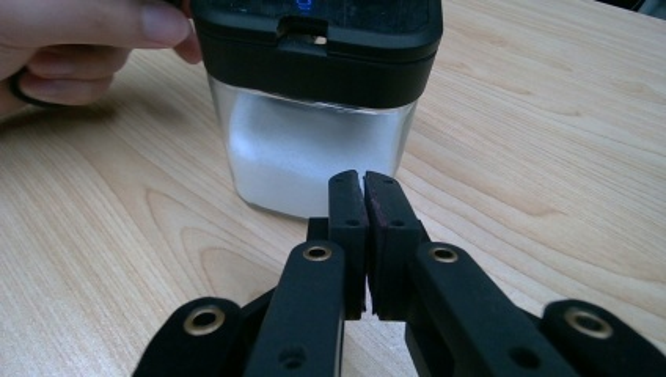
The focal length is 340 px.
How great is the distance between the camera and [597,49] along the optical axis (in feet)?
0.938

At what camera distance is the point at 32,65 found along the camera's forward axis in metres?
0.153

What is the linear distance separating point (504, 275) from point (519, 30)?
25.7 cm

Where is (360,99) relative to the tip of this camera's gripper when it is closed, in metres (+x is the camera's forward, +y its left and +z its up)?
(-0.013, 0.001, 0.032)

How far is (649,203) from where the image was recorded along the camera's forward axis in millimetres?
173

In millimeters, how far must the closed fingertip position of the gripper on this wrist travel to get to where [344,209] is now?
29

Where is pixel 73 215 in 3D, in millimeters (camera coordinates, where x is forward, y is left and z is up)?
(149, 114, -12)

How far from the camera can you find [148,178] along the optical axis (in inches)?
6.50

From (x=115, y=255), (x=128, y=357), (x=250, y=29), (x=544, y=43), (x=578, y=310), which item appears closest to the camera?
(x=578, y=310)

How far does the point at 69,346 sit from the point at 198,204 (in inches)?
2.66

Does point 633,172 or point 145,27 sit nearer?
point 145,27

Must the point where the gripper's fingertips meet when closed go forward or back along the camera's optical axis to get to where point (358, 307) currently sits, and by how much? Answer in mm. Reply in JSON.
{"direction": "back", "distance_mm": 32}

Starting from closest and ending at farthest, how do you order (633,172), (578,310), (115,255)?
(578,310) < (115,255) < (633,172)

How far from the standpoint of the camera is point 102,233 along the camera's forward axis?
0.472 ft

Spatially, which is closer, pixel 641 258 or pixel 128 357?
pixel 128 357

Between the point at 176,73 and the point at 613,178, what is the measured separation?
26.9 centimetres

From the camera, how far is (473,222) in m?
0.159

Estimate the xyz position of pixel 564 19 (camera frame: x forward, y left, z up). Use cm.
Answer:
(32.3, -22.2, 16.1)

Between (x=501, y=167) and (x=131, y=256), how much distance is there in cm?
18.4

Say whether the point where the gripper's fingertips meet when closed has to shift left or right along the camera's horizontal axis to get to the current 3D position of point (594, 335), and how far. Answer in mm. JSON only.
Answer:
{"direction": "right", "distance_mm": 32}

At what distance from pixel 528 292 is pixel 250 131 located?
0.412 feet

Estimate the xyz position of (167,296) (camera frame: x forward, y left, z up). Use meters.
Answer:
(0.127, 0.062, -0.040)

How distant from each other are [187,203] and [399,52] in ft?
0.380

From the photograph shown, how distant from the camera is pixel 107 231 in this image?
0.474 feet

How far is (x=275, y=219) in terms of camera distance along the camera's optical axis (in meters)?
0.153

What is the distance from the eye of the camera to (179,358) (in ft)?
0.165

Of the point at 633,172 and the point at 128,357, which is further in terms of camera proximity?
the point at 633,172
